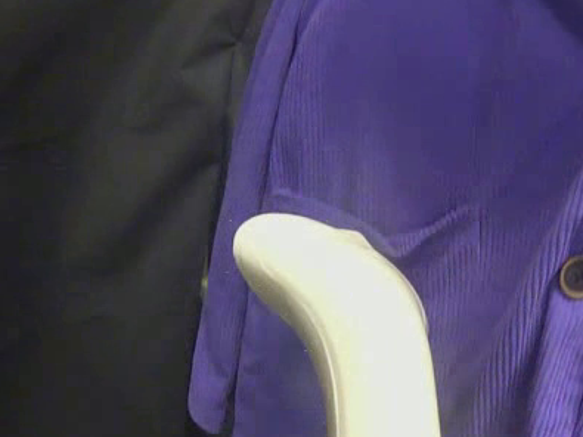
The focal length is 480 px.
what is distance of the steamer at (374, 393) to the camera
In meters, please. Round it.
0.11
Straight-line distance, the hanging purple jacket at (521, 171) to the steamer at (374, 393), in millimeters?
155
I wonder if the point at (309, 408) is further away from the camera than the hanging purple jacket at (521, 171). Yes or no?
Yes
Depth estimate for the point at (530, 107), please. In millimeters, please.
204
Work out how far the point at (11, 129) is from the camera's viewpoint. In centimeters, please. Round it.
63
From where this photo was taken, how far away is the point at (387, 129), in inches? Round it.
9
